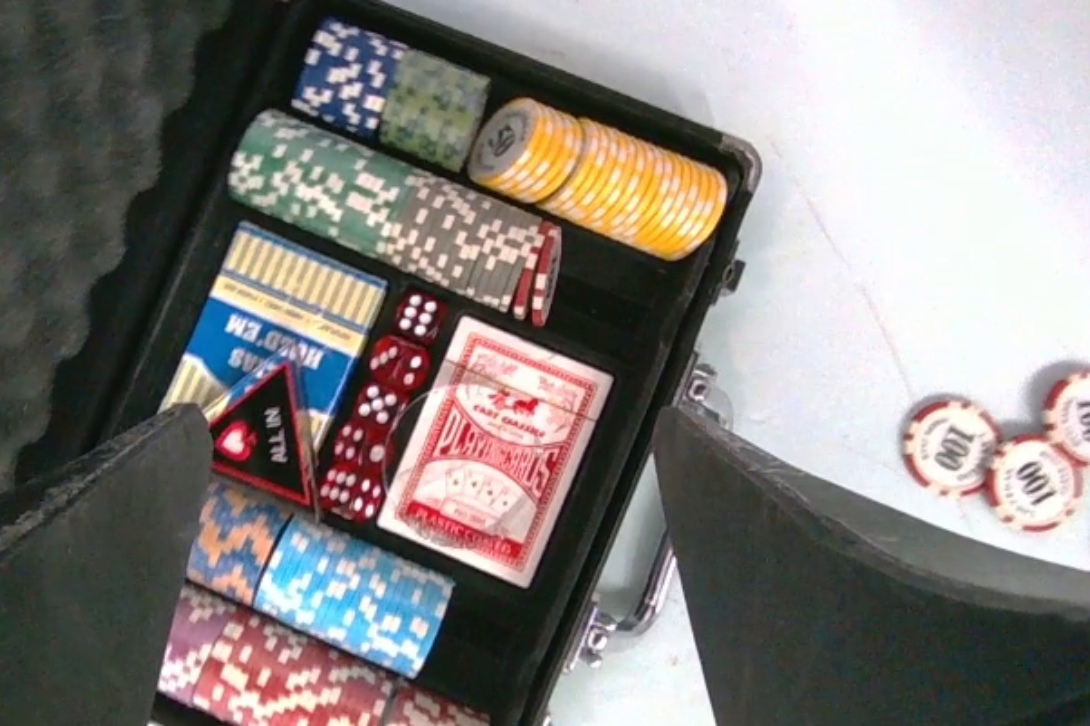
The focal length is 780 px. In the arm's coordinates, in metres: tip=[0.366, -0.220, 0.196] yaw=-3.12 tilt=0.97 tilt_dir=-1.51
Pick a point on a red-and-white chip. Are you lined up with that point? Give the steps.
Red-and-white chip: at (1089, 404)
Where the gripper would land if lowered vertically: (447, 412)
Offset right in the picture ≈ 0.268 m
Offset up in the picture ≈ 0.003 m
Picture right, in the arm's axes = (cos(yaw), sin(yaw)) = (cos(-3.12), sin(-3.12)) = (-1.000, -0.022)
Picture up, in the arm's axes = (-sin(yaw), cos(yaw)) = (0.022, -1.000)
Move = offset right * picture right + offset up * picture up = 0.268 * (-1.000, -0.022) + 0.003 * (0.022, -1.000) = (-0.268, -0.009) m
Goal = tip + move = (0.366, -0.220) + (-0.268, -0.009) = (0.098, -0.229) m
Distance to move = sqrt((-0.268)^2 + (-0.009)^2) = 0.268 m
Lined up (within 0.02 m)? 0.268 >= 0.02, so no
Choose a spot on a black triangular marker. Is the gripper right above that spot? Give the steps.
Black triangular marker: at (258, 439)
Where the gripper would land if lowered vertically: (447, 412)
Offset right in the picture ≈ -0.074 m
Offset up in the picture ≈ -0.010 m
Picture right, in the arm's axes = (cos(yaw), sin(yaw)) = (cos(-3.12), sin(-3.12)) = (-1.000, -0.022)
Picture up, in the arm's axes = (-sin(yaw), cos(yaw)) = (0.022, -1.000)
Move = offset right * picture right + offset up * picture up = -0.074 * (-1.000, -0.022) + (-0.010) * (0.022, -1.000) = (0.074, 0.012) m
Goal = tip + move = (0.366, -0.220) + (0.074, 0.012) = (0.440, -0.208) m
Distance to move = sqrt(0.074^2 + 0.012^2) = 0.075 m
Lined up (within 0.02 m)? 0.075 >= 0.02, so no
